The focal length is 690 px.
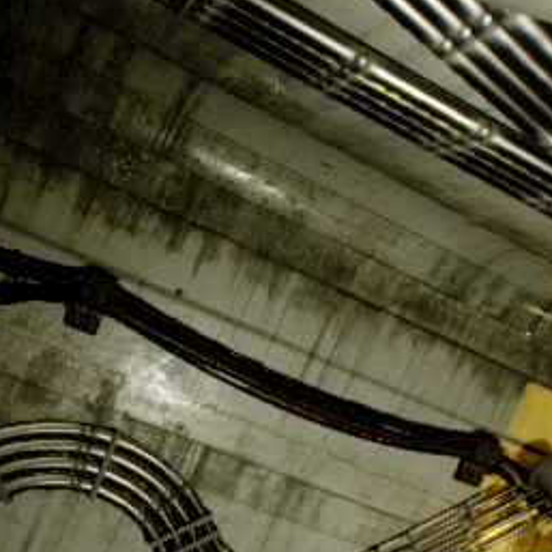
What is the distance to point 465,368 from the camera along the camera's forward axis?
5.09 meters

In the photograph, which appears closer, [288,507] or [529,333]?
[288,507]

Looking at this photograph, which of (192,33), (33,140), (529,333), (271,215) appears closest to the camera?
(192,33)

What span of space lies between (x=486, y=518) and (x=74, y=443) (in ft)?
10.0

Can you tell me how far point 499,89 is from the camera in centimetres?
248

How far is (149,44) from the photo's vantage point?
144 inches

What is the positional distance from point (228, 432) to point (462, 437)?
170 cm

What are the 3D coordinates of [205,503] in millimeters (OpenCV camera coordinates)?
(-484, 1522, 4425)

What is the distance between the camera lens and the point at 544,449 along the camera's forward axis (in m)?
5.38

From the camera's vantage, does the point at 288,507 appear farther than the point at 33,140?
Yes

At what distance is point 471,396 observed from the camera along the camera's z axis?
5.12 m

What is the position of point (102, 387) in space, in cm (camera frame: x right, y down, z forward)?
(-110, 71, 414)

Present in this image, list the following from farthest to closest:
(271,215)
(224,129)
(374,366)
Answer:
(374,366) > (271,215) > (224,129)

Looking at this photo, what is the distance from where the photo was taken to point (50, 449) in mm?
3958

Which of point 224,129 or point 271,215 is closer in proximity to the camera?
point 224,129

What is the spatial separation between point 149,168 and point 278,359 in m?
1.49

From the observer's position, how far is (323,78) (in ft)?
9.72

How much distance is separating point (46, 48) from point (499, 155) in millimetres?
2475

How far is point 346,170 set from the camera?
14.4 feet

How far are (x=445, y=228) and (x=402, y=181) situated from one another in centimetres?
59

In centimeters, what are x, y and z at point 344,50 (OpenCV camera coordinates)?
(23, -83, 272)

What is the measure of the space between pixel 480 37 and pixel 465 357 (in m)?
3.27

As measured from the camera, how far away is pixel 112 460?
4.10 m
